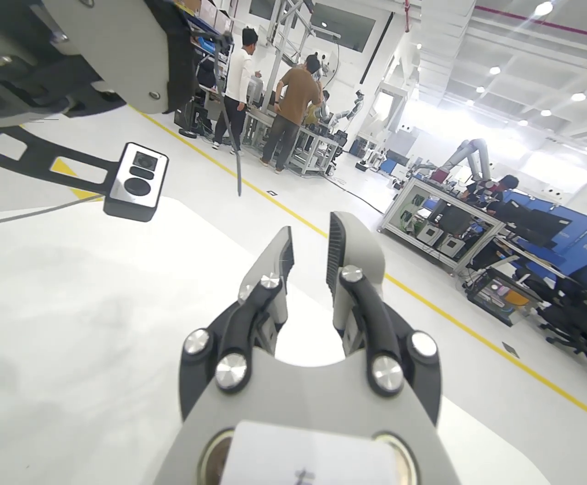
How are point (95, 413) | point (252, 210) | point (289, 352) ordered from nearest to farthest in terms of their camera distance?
point (95, 413)
point (289, 352)
point (252, 210)

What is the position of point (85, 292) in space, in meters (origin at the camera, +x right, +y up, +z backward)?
(-0.328, -0.096, -0.297)

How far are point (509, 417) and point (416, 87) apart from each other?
6.646m

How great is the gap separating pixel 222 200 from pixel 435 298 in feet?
7.803

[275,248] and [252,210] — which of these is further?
[252,210]

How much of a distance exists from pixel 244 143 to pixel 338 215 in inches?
168.76

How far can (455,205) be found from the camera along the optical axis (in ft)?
9.145

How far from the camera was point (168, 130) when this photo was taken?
295.1 centimetres

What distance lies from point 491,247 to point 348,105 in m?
4.243

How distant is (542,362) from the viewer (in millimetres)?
1907

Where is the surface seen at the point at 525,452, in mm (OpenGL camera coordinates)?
(1161, -1216, -1080)

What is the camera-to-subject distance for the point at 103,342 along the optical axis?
0.260 metres

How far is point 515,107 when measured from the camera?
15.680 ft

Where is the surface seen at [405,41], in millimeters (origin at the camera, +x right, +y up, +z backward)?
(2278, 4486, -4954)

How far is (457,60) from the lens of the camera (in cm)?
470.6

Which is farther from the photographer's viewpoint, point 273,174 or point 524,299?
point 273,174

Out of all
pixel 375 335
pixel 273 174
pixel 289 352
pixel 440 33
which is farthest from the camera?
pixel 440 33

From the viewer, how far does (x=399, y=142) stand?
5.804m

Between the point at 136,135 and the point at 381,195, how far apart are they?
459.5 centimetres

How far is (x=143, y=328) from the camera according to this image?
0.292 metres

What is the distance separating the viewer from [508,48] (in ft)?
12.429

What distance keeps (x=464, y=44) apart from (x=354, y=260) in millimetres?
6464

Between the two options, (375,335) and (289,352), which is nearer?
(375,335)
